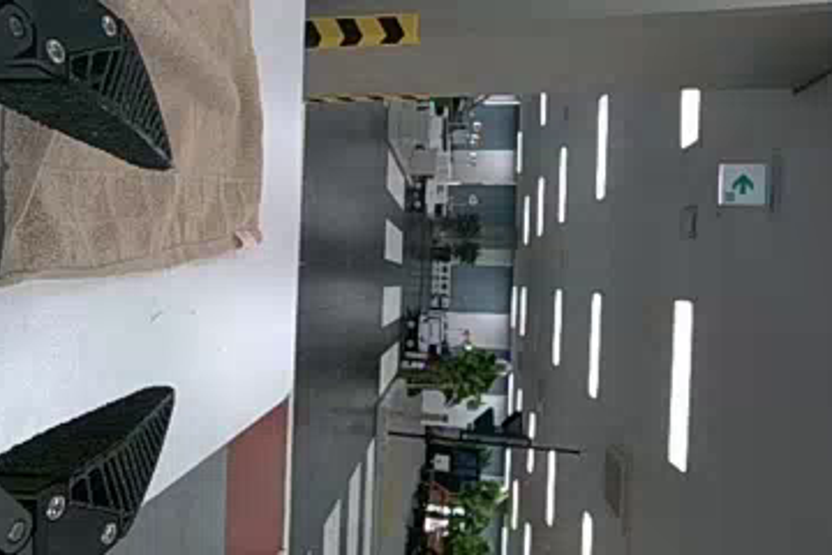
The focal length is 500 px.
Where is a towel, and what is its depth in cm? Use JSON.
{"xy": [102, 216], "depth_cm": 30.4}
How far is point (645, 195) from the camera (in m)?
4.68
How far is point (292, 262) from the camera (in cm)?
67.9
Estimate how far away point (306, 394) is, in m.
3.54
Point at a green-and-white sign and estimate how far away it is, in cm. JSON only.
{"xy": [743, 190], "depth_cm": 272.7}
